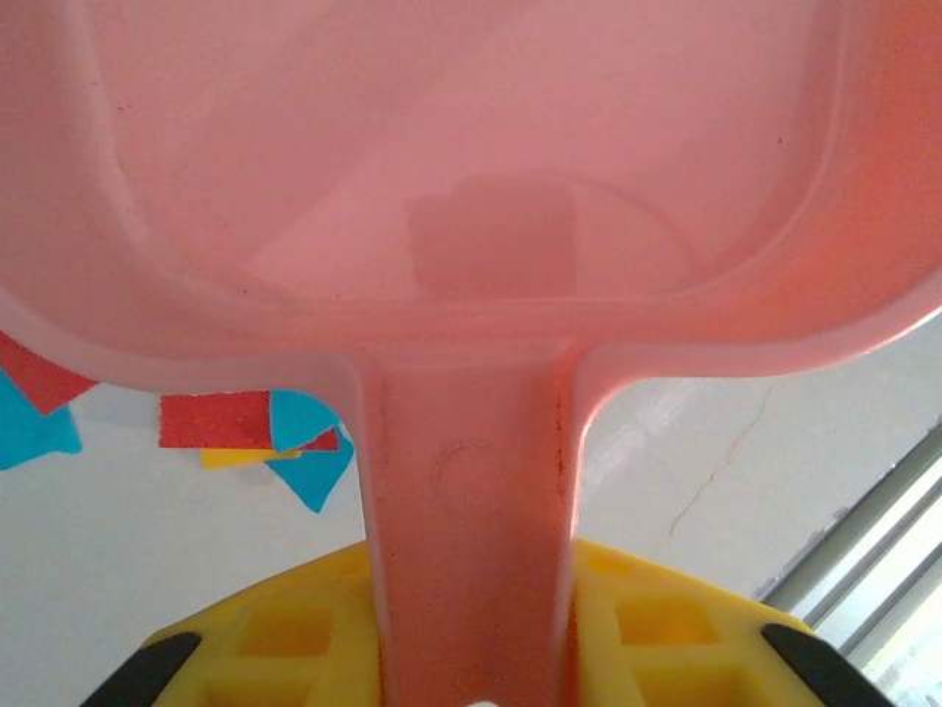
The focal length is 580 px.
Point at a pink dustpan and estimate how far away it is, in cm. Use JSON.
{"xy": [452, 220], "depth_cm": 9.5}
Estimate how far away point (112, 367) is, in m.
0.062
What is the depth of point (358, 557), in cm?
8.4
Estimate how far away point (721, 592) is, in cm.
7.4
